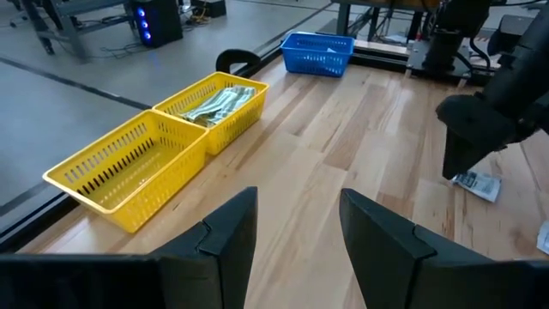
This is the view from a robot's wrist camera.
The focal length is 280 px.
To move the white packet near x=483, y=184 closer to the middle of the picture, which way would it have to go, right or left?
left
Of the gripper's left or right sides in the wrist camera view, which one lacks the white packet near x=483, y=184?
left
